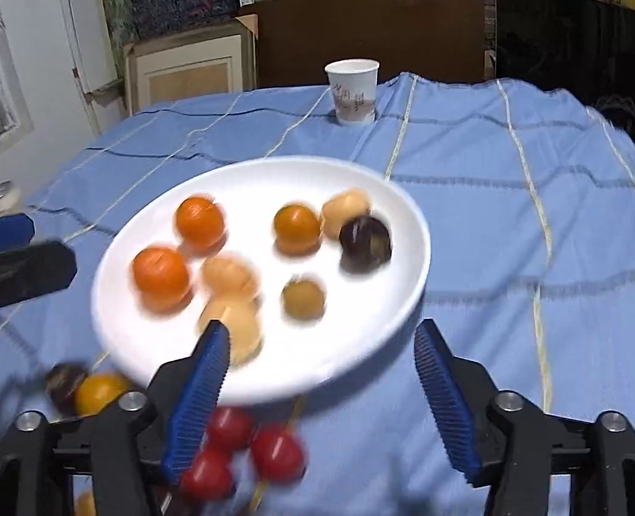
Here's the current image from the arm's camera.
Query: Let me know the depth of the point at (x=311, y=184). No need to be exact.
Result: 0.35 m.
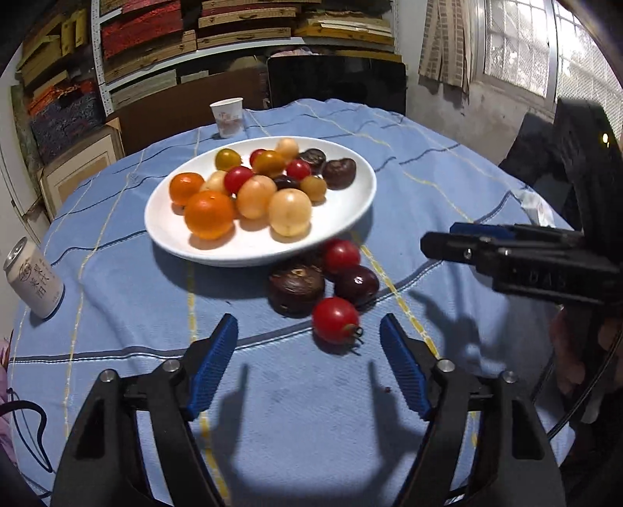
Query: Let me know the depth of the point at (x=121, y=240). No need to be exact.
Result: 0.24 m.
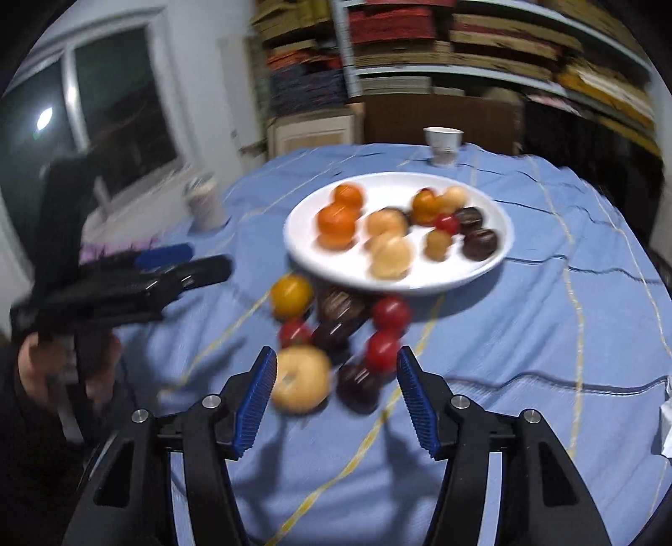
Query: Let me know the depth of the point at (x=263, y=73). No need to be exact.
Result: 1.25 m.
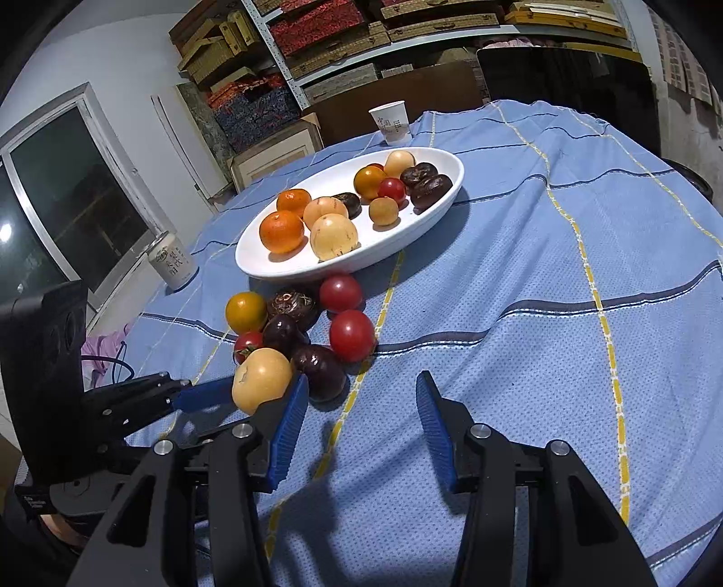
Query: Let me know the depth of the point at (x=521, y=362). No need to be exact.
Result: 0.12 m.
